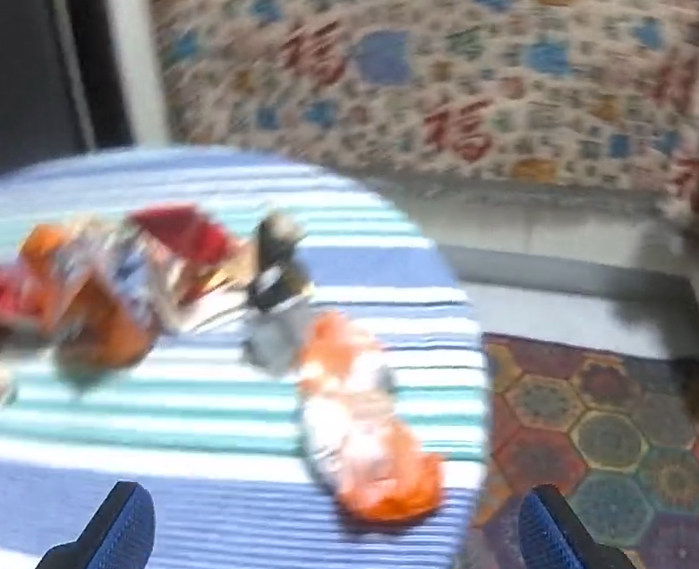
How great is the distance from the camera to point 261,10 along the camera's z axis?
83.1 centimetres

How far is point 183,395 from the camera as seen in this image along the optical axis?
10.52 inches

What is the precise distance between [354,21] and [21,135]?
74.7cm

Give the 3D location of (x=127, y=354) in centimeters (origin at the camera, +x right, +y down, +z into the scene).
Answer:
(-11.9, 3.6, 27.5)

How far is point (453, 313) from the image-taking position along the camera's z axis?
32.3 centimetres

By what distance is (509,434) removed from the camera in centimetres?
80.5

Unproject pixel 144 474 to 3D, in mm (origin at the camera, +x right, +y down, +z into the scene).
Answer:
(-93, 85, 226)

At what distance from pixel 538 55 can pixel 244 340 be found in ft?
2.382

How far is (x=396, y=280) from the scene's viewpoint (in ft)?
1.151

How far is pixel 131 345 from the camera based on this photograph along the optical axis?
272 millimetres

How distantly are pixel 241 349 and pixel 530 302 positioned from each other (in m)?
0.885

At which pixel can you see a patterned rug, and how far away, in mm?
(607, 433), 794 mm

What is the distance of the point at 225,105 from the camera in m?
0.950

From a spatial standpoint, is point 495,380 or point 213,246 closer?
point 213,246

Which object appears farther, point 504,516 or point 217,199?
point 504,516

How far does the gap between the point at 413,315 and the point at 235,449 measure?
0.134m

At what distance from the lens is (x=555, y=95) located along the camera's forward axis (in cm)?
82.0

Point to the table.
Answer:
(123,469)

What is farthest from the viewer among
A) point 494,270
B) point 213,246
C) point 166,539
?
point 494,270

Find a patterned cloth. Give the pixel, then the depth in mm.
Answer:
(473, 21), 780 mm
